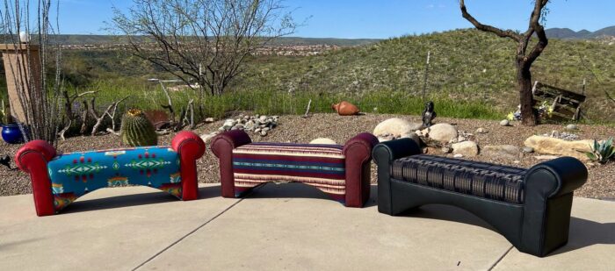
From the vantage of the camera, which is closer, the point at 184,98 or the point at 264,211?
the point at 264,211

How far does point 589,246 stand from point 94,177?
4.80 metres

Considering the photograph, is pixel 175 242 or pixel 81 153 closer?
pixel 175 242

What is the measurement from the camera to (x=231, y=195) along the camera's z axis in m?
5.67

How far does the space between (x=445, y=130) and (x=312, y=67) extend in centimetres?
2447

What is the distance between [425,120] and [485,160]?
67.8 inches

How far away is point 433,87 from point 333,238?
21.2 metres

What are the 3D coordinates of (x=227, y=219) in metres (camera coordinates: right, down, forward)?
(-0.82, 0.86, 4.93)

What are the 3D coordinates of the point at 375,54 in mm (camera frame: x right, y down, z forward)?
(4522, -5368, 32250)

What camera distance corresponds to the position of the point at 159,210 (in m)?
5.27

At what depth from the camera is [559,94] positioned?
37.3 ft

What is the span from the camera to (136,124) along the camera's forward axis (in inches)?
309

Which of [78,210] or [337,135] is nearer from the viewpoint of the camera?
[78,210]

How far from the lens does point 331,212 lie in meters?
5.06

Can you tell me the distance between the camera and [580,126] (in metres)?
8.80

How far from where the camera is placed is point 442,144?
27.1 feet

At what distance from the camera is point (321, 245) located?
417cm

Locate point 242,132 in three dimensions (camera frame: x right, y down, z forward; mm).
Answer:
(-788, -32, 5922)

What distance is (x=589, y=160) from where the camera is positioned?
6977 millimetres

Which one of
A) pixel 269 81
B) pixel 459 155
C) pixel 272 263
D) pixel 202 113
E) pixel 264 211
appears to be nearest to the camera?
pixel 272 263

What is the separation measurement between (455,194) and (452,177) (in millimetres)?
153

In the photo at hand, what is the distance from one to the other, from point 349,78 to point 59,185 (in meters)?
23.3

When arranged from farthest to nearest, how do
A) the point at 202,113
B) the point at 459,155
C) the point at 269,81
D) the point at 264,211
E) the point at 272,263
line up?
the point at 269,81 > the point at 202,113 > the point at 459,155 > the point at 264,211 > the point at 272,263
